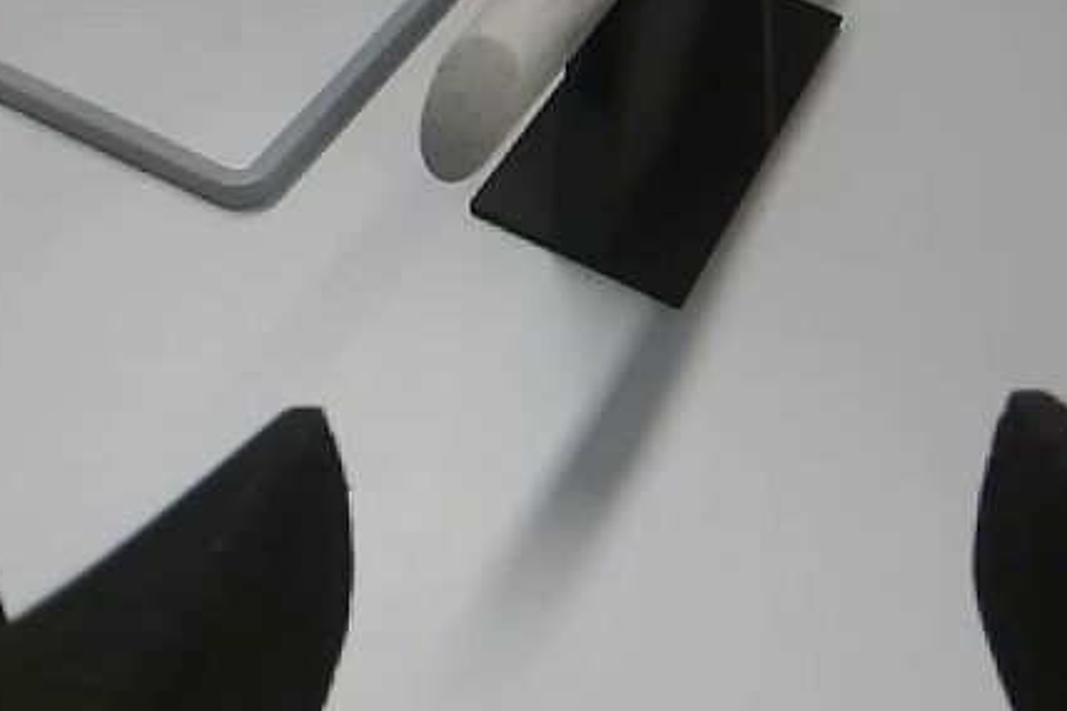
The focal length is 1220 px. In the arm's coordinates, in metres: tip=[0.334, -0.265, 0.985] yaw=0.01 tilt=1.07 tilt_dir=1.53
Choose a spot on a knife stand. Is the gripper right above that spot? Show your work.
Knife stand: pixel (694, 68)
Where the gripper would land: below the picture
Error right in the picture ≈ 0.029 m
Error up in the picture ≈ 0.231 m
Picture right, in the arm's axes = (cos(yaw), sin(yaw)) = (cos(0.01), sin(0.01)) = (1.000, 0.010)
Picture up, in the arm's axes = (-sin(yaw), cos(yaw)) = (-0.010, 1.000)
Move = error right × picture right + error up × picture up = 0.029 × (1.000, 0.010) + 0.231 × (-0.010, 1.000) = (0.027, 0.231) m
New position = tip + move = (0.334, -0.265) + (0.027, 0.231) = (0.361, -0.034) m
Length of the move = √(0.027² + 0.231²) = 0.233 m
Lined up (within 0.02 m)? 0.233 ≥ 0.02, so no
